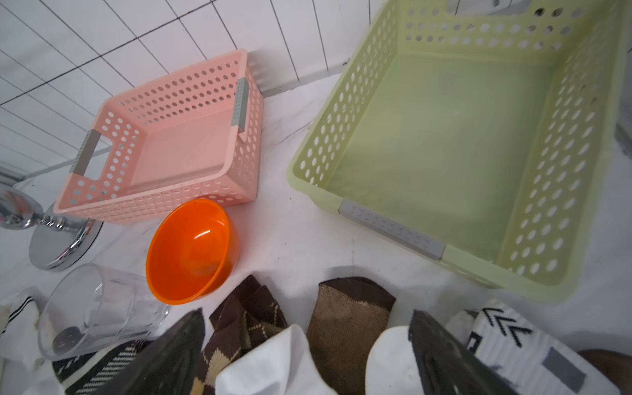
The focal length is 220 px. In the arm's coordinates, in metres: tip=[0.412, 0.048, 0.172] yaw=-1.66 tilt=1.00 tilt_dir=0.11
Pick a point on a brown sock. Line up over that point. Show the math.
Brown sock: at (354, 303)
Where the gripper would land: (349, 326)
Offset right in the image ~ 0.006 m
Offset up in the image ~ 0.018 m
Image right, in the arm's axes = (cos(yaw), sin(yaw)) = (cos(-1.66), sin(-1.66)) = (-0.089, -0.996)
Image up, in the arm's axes = (-sin(yaw), cos(yaw)) = (0.996, -0.089)
Move = offset right * image right + offset up * image up = 0.006 * (-0.089, -0.996) + 0.018 * (0.996, -0.089) = (0.017, -0.008) m
Goal = tip + move = (0.412, 0.048) + (0.017, -0.008) = (0.429, 0.040) m
Distance to move = sqrt(0.017**2 + (-0.008)**2) = 0.019 m
Lined up already (within 0.02 m)? 0.019 < 0.02, so yes
